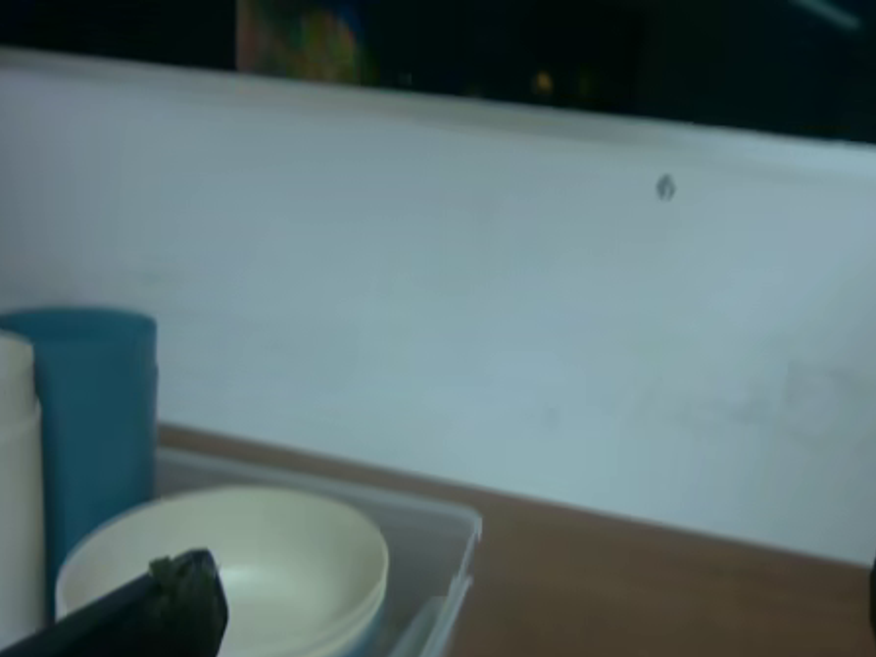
Prompt: How far does the hand need to go straight ahead to be even with the container at pixel (x=430, y=528)? Tell me briefly.
Response: About 0.272m.

Prompt: Determine the left-right offset of the bowl at pixel (x=298, y=550) from the fingertips. Tell me briefly.
Response: 0.159m to the left, more or less.

Prompt: Operator question: is the container at pixel (x=430, y=528) to the gripper's left in this view? (Y/N)
Response: Y

